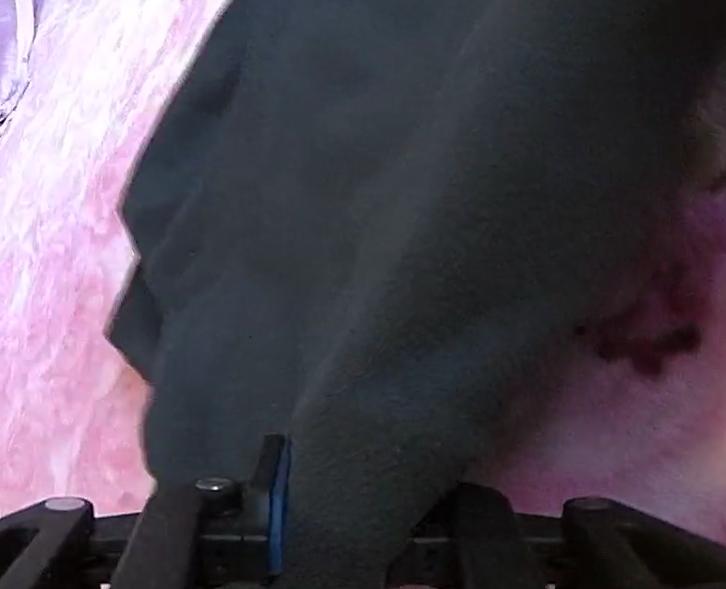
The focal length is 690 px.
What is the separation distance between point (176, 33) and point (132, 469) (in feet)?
1.033

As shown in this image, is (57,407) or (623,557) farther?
(57,407)

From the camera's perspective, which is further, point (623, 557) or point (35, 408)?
point (35, 408)

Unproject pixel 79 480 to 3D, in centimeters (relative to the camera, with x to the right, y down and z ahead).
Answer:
(-16.0, 10.6, 35.9)

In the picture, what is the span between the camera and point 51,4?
0.971 metres

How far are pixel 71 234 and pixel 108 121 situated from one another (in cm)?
10.1

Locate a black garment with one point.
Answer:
(433, 115)

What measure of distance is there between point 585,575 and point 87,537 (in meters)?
0.068

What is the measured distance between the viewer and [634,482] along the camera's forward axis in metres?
0.142

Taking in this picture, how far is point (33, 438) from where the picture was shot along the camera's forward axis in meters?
0.441

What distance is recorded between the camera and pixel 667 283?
0.152 m

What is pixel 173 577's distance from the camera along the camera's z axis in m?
0.074

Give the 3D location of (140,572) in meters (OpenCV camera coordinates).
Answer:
(-0.026, 0.033, 0.075)

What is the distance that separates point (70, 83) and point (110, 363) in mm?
447

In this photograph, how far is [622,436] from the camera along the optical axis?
5.84 inches

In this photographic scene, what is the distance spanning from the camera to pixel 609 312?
0.161 meters

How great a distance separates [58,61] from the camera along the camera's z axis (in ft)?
2.574

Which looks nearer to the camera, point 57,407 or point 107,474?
point 107,474
